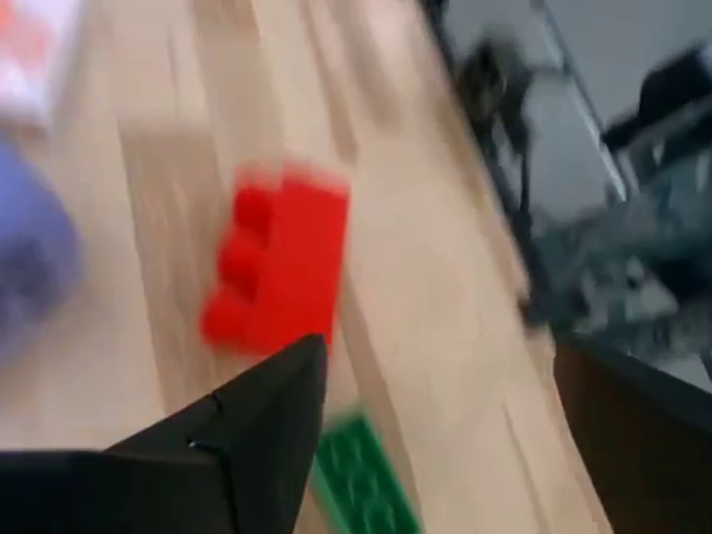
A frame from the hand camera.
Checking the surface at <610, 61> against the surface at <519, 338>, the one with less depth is the surface at <519, 338>.
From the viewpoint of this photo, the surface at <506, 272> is 31.8 centimeters away.
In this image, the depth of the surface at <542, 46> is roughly 190.4 centimeters.
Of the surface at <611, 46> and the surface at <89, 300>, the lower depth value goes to the surface at <89, 300>.
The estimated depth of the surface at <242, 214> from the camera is 24.7 centimeters.
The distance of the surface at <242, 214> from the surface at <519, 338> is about 18.5 centimeters.
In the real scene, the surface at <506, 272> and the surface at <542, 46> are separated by 194.5 centimeters, point to point.
